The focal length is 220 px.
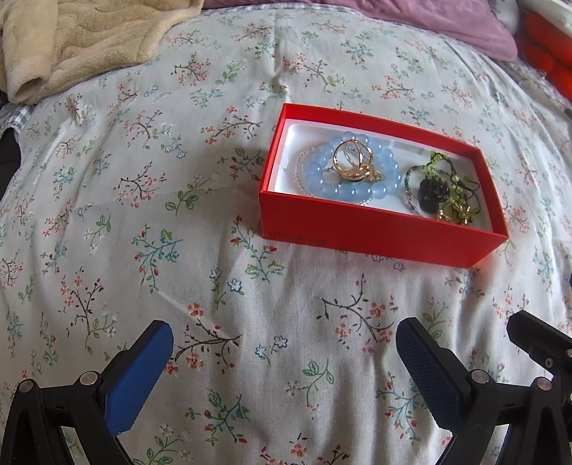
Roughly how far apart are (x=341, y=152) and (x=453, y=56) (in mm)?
371

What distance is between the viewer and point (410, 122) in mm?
256

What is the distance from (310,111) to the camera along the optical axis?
192 millimetres

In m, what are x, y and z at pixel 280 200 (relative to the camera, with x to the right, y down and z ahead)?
(-0.003, -0.024, 0.152)

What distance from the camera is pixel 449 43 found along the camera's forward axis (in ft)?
1.085

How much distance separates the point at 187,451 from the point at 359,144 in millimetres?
257

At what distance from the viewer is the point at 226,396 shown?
14.3 centimetres

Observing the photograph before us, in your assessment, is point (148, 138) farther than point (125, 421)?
Yes

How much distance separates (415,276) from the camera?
0.184 meters

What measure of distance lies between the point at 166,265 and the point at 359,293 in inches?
5.65

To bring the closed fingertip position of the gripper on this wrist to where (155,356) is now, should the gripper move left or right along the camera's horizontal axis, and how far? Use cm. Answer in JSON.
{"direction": "left", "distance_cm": 5.1}

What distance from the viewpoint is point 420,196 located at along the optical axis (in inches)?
6.93

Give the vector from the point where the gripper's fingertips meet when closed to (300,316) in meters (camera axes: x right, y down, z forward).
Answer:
(0.010, 0.016, 0.042)

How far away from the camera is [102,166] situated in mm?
235

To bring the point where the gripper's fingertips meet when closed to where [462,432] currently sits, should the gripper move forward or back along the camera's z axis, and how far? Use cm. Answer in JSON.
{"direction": "back", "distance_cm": 8.7}

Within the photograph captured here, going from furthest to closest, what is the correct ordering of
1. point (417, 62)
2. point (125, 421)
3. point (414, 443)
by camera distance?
1. point (417, 62)
2. point (414, 443)
3. point (125, 421)

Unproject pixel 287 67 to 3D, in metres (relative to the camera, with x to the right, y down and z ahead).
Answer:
(0.001, -0.221, 0.282)

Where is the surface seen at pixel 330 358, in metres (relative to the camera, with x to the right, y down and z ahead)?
(0.029, 0.078, 0.160)

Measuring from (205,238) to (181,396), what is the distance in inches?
4.57

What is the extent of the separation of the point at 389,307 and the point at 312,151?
129 millimetres

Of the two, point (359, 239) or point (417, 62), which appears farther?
point (417, 62)

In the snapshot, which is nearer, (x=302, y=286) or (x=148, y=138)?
(x=302, y=286)

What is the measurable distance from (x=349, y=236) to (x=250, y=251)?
0.235 ft

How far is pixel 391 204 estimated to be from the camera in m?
0.172

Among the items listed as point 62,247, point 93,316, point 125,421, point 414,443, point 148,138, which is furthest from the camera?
point 148,138

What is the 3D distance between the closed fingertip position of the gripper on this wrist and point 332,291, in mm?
58

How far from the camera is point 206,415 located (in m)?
0.136
